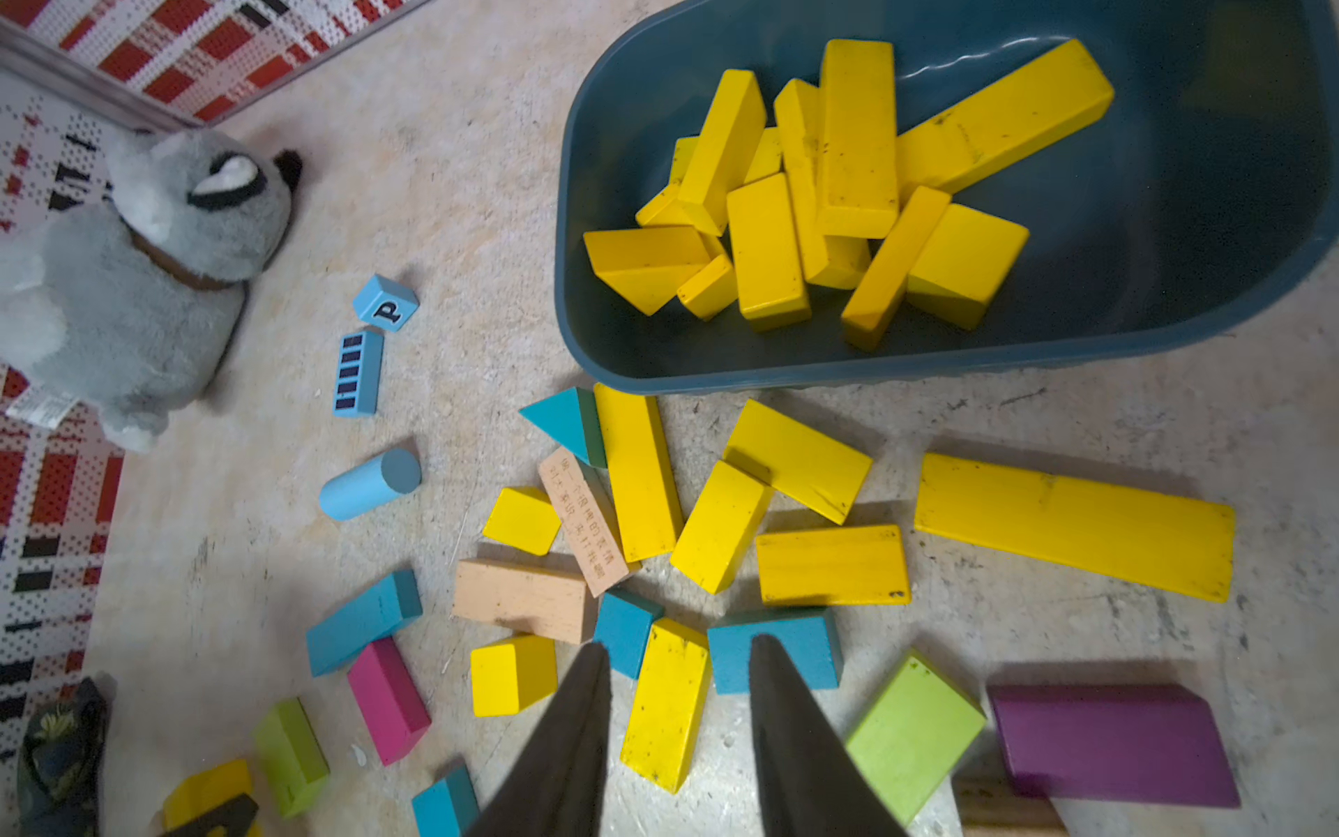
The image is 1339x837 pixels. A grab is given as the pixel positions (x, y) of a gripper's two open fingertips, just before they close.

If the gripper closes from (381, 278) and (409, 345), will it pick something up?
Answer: Yes

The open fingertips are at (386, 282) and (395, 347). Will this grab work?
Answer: Yes

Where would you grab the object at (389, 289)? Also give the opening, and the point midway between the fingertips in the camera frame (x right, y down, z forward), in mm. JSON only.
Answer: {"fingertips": [[391, 356], [409, 264]], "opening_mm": 65, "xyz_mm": [-200, -70, 343]}

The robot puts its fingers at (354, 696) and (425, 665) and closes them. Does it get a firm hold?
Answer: Yes

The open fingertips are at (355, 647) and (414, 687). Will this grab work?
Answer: No

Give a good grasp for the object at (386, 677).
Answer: [[356, 711], [422, 651]]

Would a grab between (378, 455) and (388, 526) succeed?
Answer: Yes

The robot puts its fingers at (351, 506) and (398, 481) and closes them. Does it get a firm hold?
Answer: No

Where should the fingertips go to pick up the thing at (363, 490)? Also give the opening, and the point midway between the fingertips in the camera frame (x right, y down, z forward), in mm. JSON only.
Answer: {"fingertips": [[357, 447], [370, 553]], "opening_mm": 73, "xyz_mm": [-216, 56, 326]}

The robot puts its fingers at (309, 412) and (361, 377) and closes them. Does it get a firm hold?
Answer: No

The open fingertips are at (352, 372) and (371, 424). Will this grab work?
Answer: No

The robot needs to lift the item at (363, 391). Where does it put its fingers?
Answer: [[332, 390], [399, 371]]

